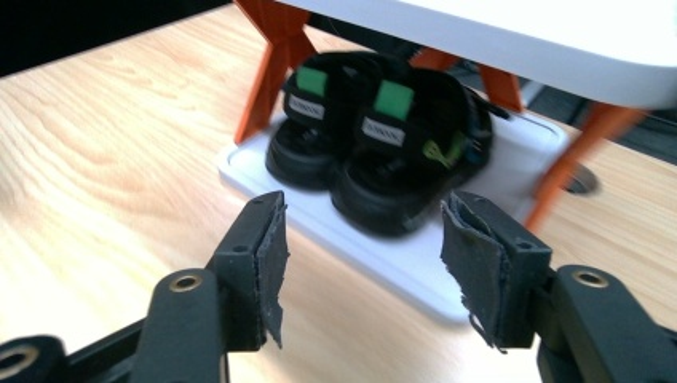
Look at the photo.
| depth at the surface at (98, 74) | 16.0 in |
| the white base tray near (415, 264) depth value | 9.3 in |
| the surface at (451, 118) camera depth | 9.8 in |
| the surface at (110, 193) depth | 11.1 in |
| deeper object, the surface at (398, 104) vs the surface at (291, 53) | the surface at (291, 53) |
| more remote of the surface at (208, 353) and the surface at (585, 195) | the surface at (585, 195) |
| Euclidean the white base tray near (415, 264)–the surface at (98, 74) | 16.6 in |
| distance between the surface at (291, 53) and the surface at (585, 195) | 11.4 in |
